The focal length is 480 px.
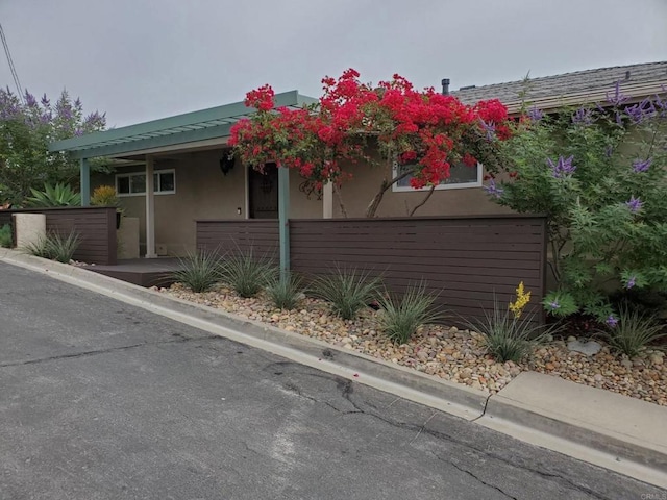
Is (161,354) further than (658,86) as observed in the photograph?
No

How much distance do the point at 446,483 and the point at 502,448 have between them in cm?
74

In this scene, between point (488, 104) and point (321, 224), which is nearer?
point (488, 104)

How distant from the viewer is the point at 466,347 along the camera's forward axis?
17.8 feet

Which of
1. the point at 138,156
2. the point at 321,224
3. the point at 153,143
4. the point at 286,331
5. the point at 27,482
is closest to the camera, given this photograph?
the point at 27,482

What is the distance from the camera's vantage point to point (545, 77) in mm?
9992

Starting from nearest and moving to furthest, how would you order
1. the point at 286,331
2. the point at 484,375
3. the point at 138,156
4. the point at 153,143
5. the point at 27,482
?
the point at 27,482 → the point at 484,375 → the point at 286,331 → the point at 153,143 → the point at 138,156

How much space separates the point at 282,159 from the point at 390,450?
4.35 meters

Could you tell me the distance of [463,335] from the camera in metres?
5.86

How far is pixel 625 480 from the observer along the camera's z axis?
3186 millimetres

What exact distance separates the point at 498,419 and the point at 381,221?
338cm

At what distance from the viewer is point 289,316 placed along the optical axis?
6445 millimetres

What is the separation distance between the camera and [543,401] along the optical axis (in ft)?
13.6

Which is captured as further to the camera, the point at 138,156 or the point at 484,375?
the point at 138,156

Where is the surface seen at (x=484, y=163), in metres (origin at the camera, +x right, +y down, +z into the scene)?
(2.10, -1.21, 6.73)

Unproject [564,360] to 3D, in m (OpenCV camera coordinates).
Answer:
(2.47, 1.19, 5.16)

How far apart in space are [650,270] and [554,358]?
1298 mm

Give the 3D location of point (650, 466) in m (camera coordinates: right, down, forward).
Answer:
(2.21, 1.51, 3.36)

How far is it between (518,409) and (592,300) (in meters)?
1.92

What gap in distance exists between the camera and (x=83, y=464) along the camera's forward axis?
9.68 ft

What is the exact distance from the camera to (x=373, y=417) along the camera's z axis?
3.94 m

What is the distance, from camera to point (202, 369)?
475 cm

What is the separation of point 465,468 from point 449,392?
1181 millimetres
